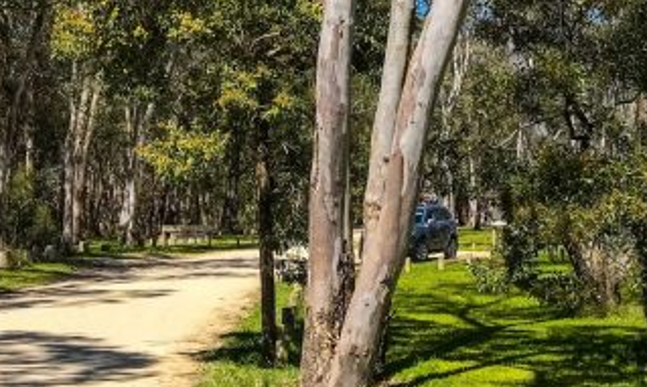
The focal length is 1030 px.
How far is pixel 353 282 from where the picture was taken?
8.92 meters

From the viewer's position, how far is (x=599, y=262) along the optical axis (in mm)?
16302

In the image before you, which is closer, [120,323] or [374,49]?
[374,49]

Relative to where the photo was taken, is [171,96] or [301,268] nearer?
[171,96]

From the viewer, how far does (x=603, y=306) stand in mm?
18948

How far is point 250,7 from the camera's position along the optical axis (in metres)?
12.0

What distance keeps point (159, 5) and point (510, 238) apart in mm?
5108

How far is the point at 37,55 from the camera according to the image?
37793 mm

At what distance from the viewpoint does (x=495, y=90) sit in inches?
549

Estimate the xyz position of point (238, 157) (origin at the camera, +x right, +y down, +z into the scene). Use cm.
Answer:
(-107, -47, 1339)

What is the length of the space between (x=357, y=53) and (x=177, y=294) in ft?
39.9

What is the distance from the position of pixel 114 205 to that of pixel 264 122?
55.8 metres

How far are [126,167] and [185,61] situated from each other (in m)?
41.9

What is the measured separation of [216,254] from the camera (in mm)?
44883

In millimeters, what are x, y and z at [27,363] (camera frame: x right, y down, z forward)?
(-3651, 2120, 13252)

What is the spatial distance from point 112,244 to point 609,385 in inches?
1597

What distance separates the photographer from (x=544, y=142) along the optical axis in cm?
1308

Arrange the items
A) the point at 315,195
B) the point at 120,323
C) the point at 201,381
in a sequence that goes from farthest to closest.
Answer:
the point at 120,323 > the point at 201,381 > the point at 315,195

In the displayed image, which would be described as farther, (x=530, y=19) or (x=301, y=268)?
(x=301, y=268)

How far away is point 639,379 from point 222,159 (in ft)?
20.2

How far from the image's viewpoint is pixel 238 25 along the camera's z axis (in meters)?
12.1

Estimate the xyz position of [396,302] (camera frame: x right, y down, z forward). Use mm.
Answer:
(1566, 2328, 21809)

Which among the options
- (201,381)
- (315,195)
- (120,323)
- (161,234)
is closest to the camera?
(315,195)
